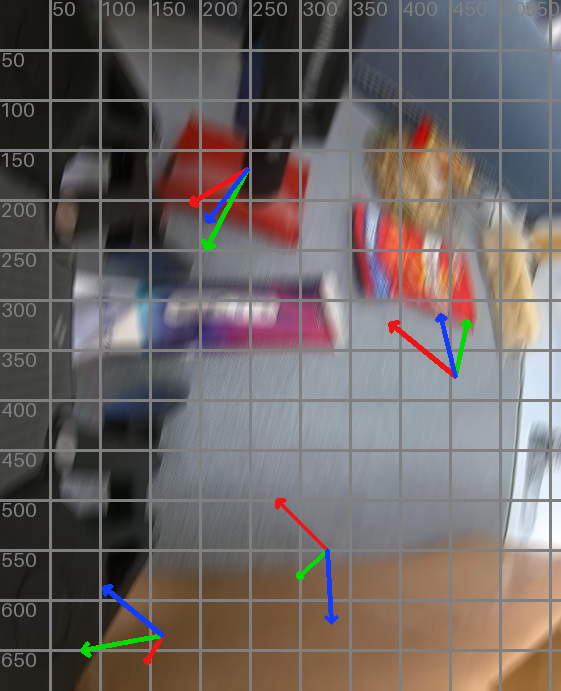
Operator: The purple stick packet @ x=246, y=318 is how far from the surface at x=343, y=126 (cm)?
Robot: 18.1
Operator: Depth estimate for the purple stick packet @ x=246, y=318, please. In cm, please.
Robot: 18.9
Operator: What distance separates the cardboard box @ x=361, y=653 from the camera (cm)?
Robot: 9.6
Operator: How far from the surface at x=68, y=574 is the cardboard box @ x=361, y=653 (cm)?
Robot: 9.7
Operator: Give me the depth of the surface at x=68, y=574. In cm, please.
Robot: 5.1
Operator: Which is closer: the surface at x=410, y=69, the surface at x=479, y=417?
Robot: surface at x=410, y=69
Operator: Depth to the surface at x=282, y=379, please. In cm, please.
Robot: 20.4
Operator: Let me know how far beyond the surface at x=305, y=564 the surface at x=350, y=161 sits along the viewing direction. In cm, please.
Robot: 6.4
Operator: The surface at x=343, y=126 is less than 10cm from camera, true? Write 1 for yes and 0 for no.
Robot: 0
